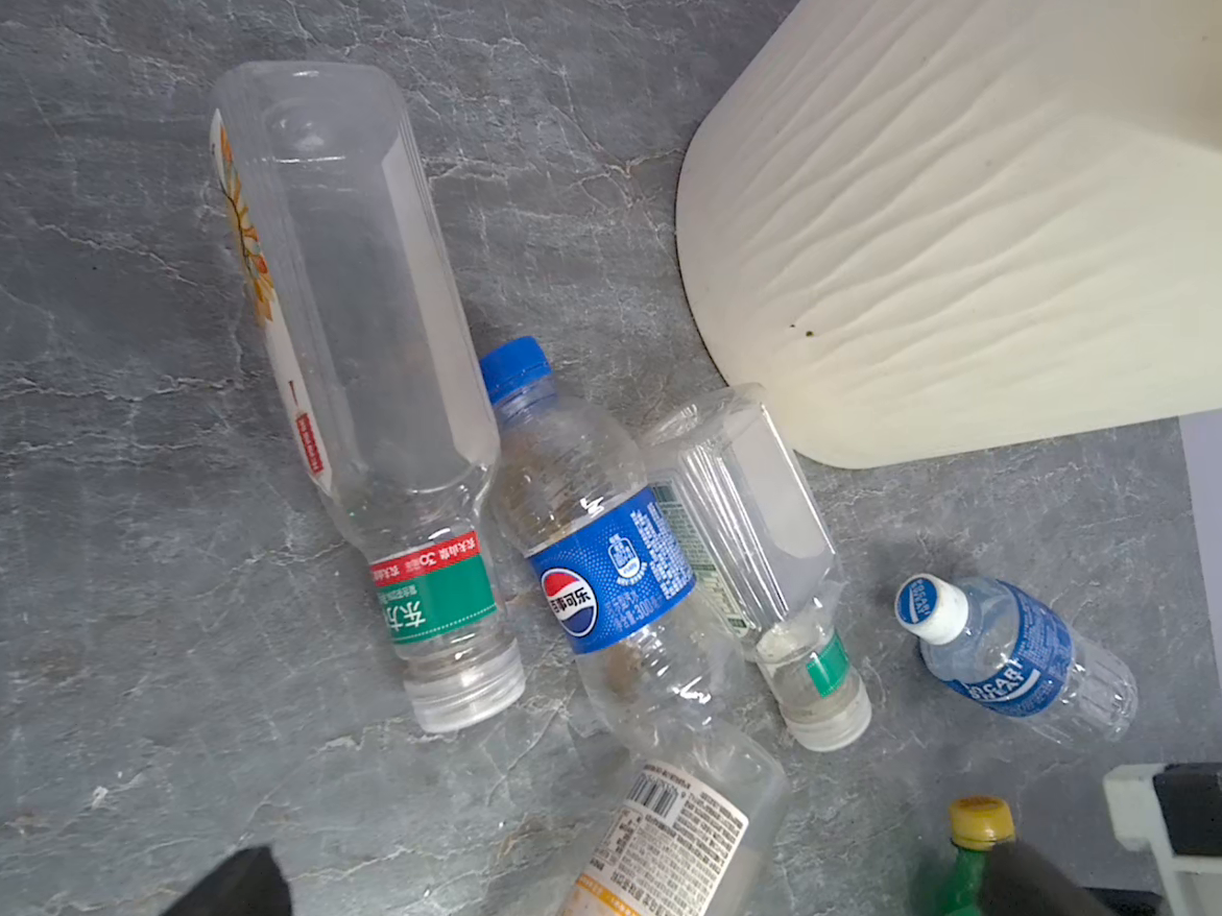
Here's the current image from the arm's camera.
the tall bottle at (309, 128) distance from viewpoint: 8.6 inches
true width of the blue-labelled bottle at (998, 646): 2.3 inches
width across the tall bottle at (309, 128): 2.4 inches
